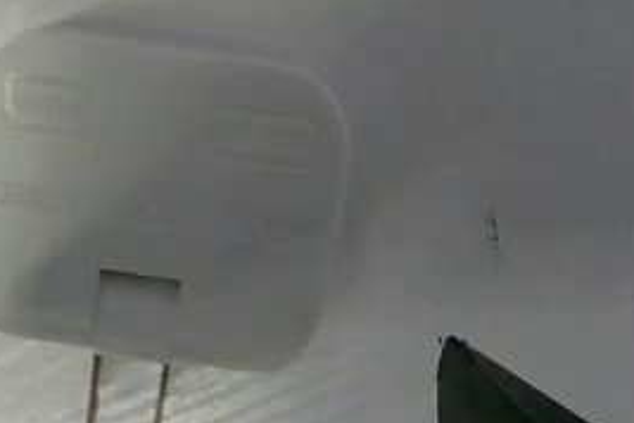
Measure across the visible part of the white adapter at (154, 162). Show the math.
Physical span: about 5.5 cm
Endpoints: (123, 353), (174, 46)
Span in pixels = sqrt((174 - 123)^2 + (353 - 46)^2) = 311 px
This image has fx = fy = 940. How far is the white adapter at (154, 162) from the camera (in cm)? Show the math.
Depth = focal length * physical span / span in pixels = 940 * 5.5 / 311 = 16.6 cm
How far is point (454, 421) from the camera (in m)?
0.137
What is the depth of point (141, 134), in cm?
15.8
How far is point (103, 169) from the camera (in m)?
0.159
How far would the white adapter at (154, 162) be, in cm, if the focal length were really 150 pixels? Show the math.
Depth = focal length * physical span / span in pixels = 150 * 5.5 / 311 = 2.7 cm
